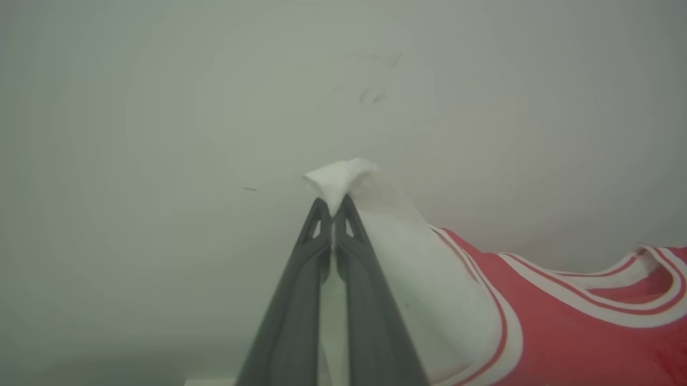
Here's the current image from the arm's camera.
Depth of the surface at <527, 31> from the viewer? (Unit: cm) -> 21.7cm
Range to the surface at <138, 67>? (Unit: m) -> 0.221m
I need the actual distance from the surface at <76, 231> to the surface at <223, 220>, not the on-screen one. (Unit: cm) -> 17.5cm
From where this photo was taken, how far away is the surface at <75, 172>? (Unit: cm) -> 25.9cm
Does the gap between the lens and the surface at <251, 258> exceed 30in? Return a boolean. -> False
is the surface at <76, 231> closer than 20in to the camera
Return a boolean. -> True
